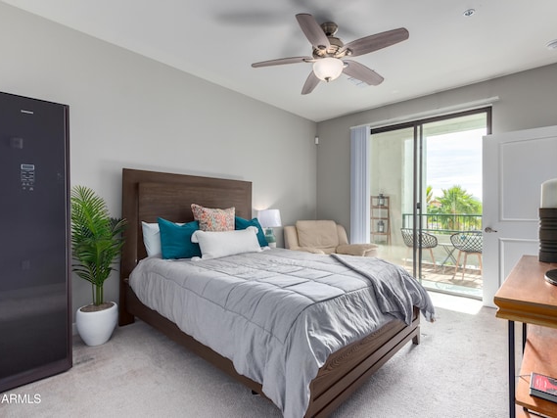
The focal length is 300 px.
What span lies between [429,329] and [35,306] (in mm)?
3111

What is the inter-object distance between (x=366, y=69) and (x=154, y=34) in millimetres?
1885

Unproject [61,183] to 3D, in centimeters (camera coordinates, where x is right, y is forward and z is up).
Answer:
(-151, 210, 18)

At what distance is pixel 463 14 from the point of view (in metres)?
2.29

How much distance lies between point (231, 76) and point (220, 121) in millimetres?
570

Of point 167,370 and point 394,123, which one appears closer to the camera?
point 167,370

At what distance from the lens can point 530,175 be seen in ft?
10.1

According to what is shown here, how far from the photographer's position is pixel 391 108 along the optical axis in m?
4.33

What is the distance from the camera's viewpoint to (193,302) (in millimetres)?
1982

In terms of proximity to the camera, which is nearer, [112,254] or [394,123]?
[112,254]

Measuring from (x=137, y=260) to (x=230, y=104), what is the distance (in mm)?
2243

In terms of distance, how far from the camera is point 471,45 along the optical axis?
2729 millimetres

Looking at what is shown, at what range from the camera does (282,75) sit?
134 inches

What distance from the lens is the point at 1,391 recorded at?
6.08 ft

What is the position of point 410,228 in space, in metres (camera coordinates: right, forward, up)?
(1.96, 4.37, -0.29)

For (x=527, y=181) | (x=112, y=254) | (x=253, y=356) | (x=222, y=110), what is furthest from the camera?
(x=222, y=110)

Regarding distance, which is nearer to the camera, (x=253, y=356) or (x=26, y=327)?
(x=253, y=356)

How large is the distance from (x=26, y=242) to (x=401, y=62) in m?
3.56

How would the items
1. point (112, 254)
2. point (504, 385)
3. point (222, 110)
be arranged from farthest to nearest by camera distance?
point (222, 110) → point (112, 254) → point (504, 385)

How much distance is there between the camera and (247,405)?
1691mm

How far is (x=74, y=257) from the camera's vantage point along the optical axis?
2558 mm

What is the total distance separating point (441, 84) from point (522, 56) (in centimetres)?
81

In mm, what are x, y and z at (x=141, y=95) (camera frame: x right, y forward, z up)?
(-1402, 3079, 1164)
